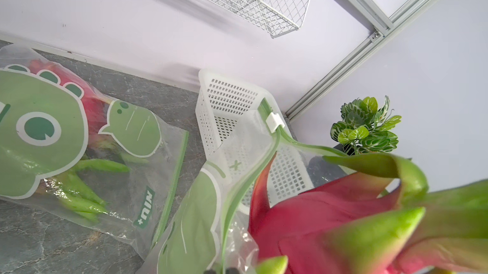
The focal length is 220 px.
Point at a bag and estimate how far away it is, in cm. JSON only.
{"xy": [42, 144], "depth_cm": 27.5}
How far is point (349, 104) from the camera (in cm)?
55.0
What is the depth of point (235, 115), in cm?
66.4
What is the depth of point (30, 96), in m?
0.28
